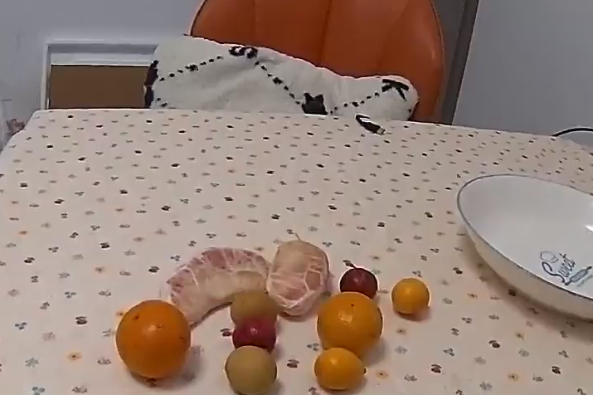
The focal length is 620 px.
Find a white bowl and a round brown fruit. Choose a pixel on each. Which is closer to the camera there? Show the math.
White bowl: at (551, 240), depth ≈ 51.3 cm
Round brown fruit: at (252, 371), depth ≈ 32.2 cm
Comparison: 32.2 < 51.3
Answer: round brown fruit
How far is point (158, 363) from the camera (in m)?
0.32
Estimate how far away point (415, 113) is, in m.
1.06
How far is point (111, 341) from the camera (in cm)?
35.5
